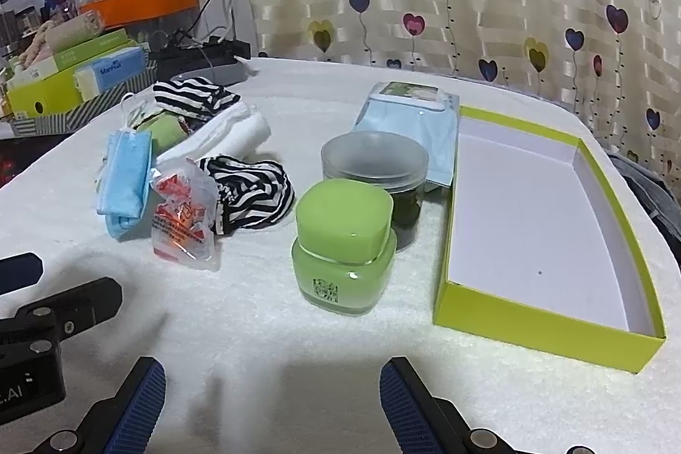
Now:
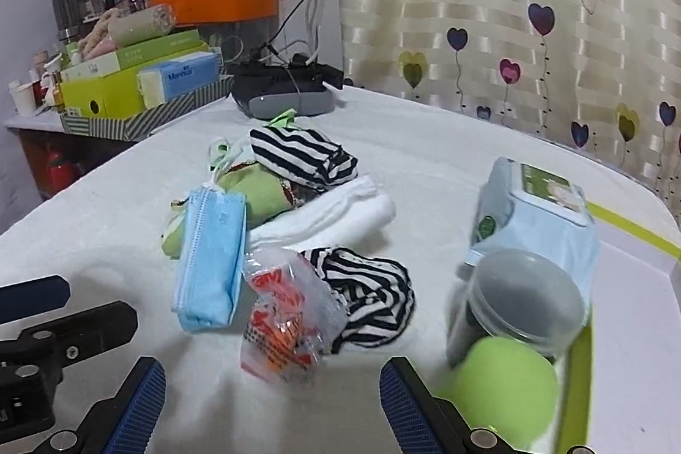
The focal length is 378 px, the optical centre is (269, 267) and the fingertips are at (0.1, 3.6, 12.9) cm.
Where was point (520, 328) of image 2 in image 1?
[366, 174]
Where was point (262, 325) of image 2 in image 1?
[163, 212]
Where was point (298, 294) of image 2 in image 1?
[189, 187]
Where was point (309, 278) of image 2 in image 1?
[194, 173]
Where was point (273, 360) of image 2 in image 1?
[174, 239]
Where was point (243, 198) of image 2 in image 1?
[148, 134]
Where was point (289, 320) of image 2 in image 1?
[182, 204]
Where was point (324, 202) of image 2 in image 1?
[209, 126]
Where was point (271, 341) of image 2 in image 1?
[171, 223]
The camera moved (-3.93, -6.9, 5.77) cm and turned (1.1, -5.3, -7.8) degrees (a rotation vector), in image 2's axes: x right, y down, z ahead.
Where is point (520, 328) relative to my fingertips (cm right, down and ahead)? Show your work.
Match in image 1: (366, 174)
Lens distortion: too large to triangulate
Depth by eye ≈ 14.3 cm
Right of the camera ≈ 11.5 cm
Down from the camera ≈ 2.8 cm
Offset = (right, down, depth) − fingertips = (11.5, 2.8, 14.3) − (0.1, 3.6, 12.9) = (11.4, -0.8, 1.4) cm
Is that point where the fingertips would close? no
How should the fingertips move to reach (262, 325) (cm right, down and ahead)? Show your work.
Match in image 1: (163, 212)
Lens distortion: small
With the camera's turn undone = (163, 212) rotated by (-1.1, 5.3, 7.8) degrees = (208, 209)
Shift in y = 209 − 325 = -116 px
Pixels from centre = 209 − 267 = -58 px
Depth = (focal length × move down − pixels from centre × move ahead) / shift = (378 × (-6.9) − (-58) × 5.77) / (-116) = (-2608.2 − (-334.66)) / (-116) = -2273.54 / (-116) = 19.6 cm
Right of the camera = (x − centre x) × depth / focal length = (262 − 269) × 19.6 / 378 = -0.4 cm
Down from the camera = (y − centre y) × depth / focal length = (325 − 267) × 19.6 / 378 = 3.0 cm
Offset = (right, down, depth) − fingertips = (-0.4, 3.0, 19.6) − (0.1, 3.6, 12.9) = (-0.5, -0.6, 6.7) cm
Is that point where the fingertips would close? no
